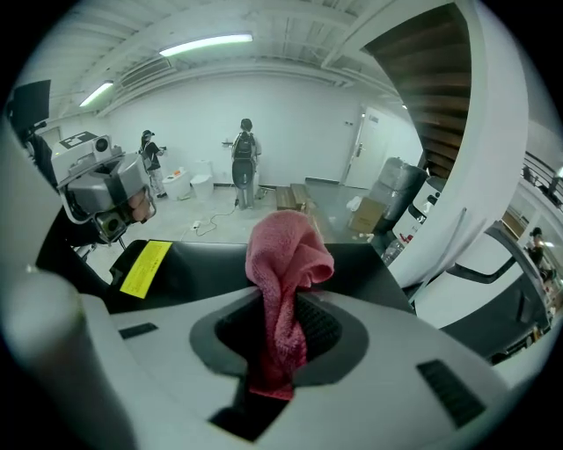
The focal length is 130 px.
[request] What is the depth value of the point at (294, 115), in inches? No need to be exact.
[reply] Its depth is about 91 in.
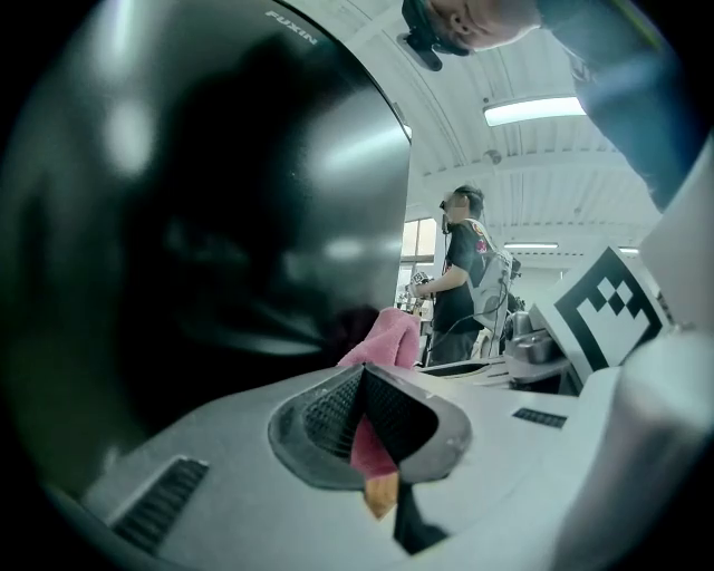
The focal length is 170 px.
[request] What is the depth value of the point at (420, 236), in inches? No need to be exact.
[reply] Its depth is about 246 in.
